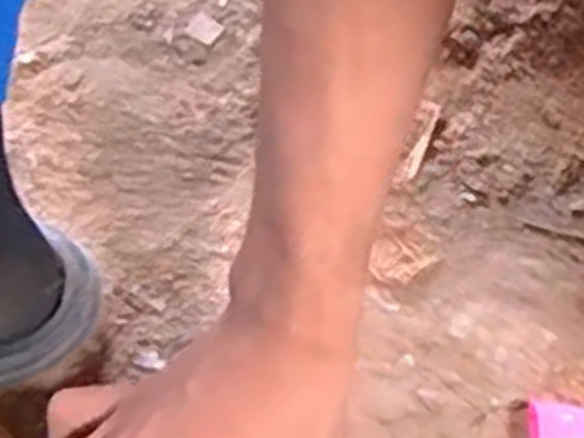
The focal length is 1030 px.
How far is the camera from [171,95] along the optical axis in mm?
574

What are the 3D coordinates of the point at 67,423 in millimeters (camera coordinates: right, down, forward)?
(-89, 82, 424)

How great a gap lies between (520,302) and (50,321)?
0.231m

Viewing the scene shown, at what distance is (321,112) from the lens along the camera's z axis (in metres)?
0.357

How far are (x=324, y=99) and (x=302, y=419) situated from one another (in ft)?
0.390

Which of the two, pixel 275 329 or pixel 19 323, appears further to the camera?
pixel 19 323

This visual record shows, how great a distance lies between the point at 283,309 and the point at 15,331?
160mm

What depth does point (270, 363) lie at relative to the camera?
37.8 cm

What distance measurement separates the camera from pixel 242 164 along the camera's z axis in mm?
560

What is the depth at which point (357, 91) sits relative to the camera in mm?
358

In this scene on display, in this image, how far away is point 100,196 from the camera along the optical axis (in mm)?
556

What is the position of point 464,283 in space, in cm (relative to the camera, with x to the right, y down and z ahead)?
(9.0, 3.3, 53.0)

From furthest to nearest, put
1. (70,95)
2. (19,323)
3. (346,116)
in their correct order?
(70,95)
(19,323)
(346,116)

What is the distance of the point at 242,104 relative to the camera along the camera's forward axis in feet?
1.873

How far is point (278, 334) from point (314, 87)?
91 mm

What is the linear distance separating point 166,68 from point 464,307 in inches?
8.29

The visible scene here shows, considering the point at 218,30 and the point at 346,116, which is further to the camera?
the point at 218,30

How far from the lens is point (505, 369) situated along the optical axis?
0.512m

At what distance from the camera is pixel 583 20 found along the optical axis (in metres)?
0.561

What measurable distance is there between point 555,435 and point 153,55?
0.972 feet

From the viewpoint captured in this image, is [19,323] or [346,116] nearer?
[346,116]

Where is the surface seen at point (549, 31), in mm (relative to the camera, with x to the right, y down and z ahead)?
(144, -105, 564)

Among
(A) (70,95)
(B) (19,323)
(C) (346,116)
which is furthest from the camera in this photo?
(A) (70,95)
